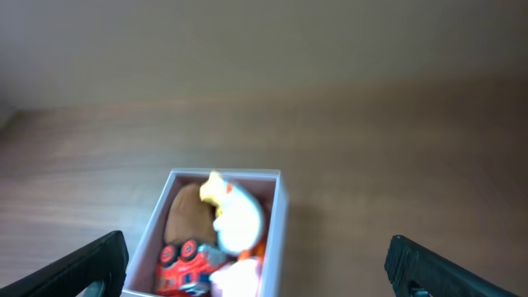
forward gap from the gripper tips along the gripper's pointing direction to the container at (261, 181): 11.6in.
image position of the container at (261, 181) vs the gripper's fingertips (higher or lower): Higher.
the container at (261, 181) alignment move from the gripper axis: Left: 0.1in; down: 6.1in.
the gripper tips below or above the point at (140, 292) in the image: Above.
